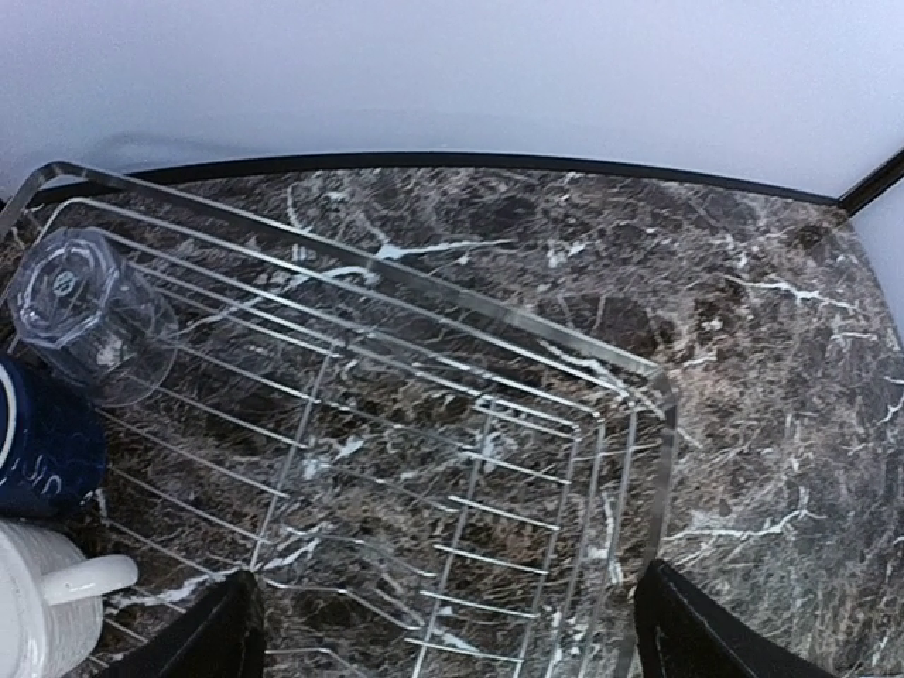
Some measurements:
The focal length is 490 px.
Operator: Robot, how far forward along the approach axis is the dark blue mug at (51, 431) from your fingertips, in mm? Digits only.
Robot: 88
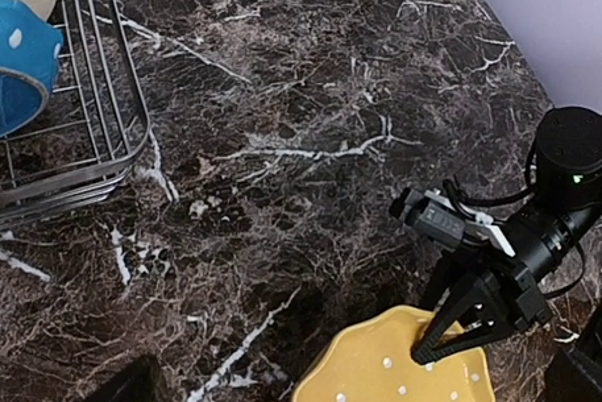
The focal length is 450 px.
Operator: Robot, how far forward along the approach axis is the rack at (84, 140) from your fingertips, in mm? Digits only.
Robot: 209
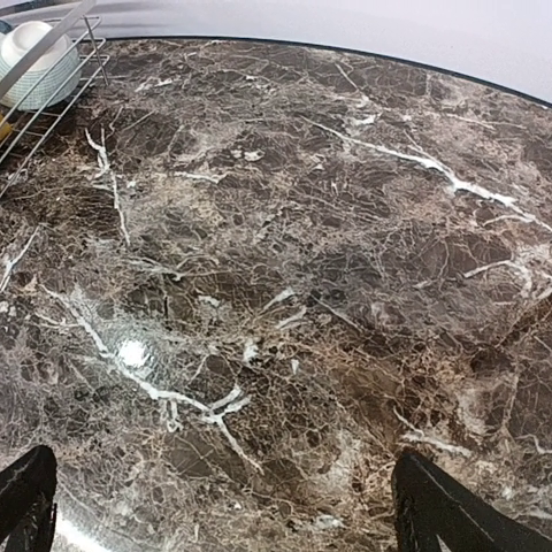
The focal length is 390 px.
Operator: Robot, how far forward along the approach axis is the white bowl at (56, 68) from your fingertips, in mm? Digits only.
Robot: 333
